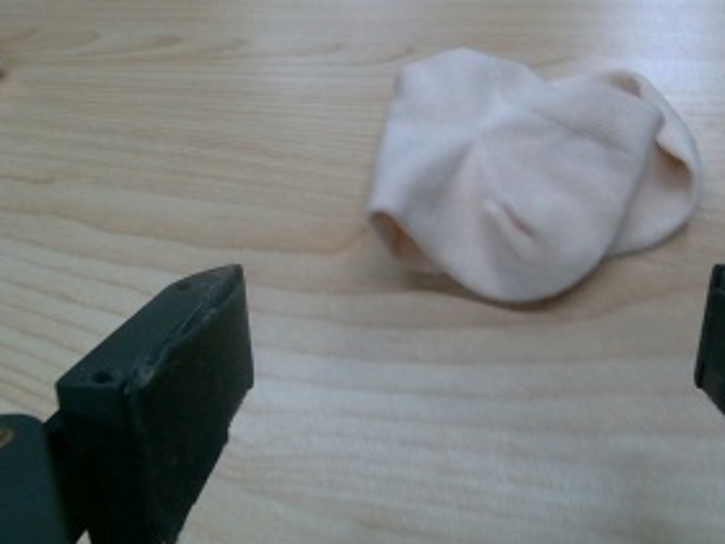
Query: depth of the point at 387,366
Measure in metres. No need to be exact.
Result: 0.15 metres
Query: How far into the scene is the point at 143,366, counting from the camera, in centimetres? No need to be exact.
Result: 7 centimetres
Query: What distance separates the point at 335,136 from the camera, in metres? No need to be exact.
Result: 0.21 metres
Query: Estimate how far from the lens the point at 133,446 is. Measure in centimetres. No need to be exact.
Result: 7 centimetres
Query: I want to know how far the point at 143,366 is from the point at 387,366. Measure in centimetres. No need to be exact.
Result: 9 centimetres
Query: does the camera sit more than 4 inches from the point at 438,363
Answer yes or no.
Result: Yes
